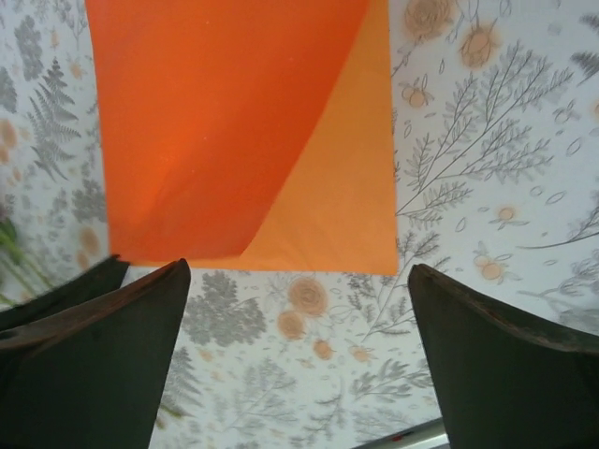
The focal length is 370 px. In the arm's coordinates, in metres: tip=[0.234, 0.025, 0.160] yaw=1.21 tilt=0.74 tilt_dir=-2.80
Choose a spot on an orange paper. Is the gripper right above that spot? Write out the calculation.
Orange paper: pixel (207, 131)
Where the gripper would land: (401, 192)
Offset right in the image ≈ -0.165 m
Offset up in the image ≈ 0.038 m
Image right, in the arm's axes = (cos(yaw), sin(yaw)) = (cos(1.21), sin(1.21)) = (0.353, 0.936)
Image up, in the arm's axes = (-sin(yaw), cos(yaw)) = (-0.936, 0.353)
Move = offset right × image right + offset up × image up = -0.165 × (0.353, 0.936) + 0.038 × (-0.936, 0.353) = (-0.094, -0.141) m
Target = tip + move = (0.234, 0.025) + (-0.094, -0.141) = (0.140, -0.116) m
Distance to move = √((-0.094)² + (-0.141)²) = 0.169 m
Lined up (within 0.02 m)? 0.169 ≥ 0.02, so no
